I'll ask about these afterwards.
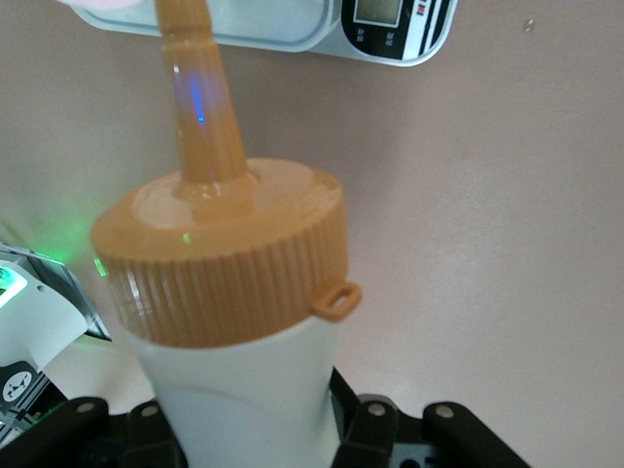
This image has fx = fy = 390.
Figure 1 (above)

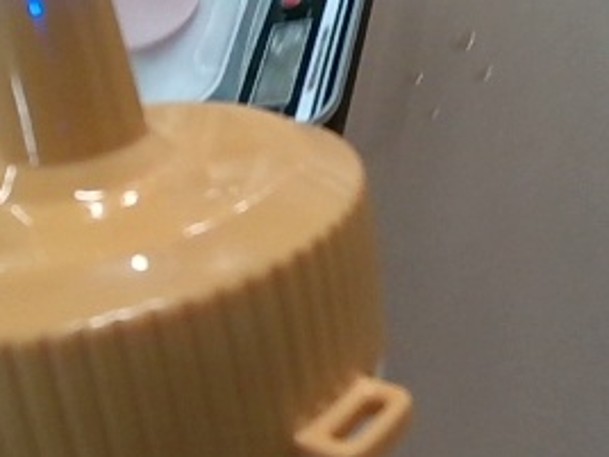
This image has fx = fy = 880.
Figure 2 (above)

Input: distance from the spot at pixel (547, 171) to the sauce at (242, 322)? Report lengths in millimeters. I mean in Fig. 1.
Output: 204 millimetres
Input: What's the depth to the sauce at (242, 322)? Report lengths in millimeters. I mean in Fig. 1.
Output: 133 millimetres
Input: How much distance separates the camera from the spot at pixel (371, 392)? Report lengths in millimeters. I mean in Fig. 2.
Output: 74 millimetres
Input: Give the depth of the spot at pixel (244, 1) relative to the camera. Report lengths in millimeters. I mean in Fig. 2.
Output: 437 millimetres
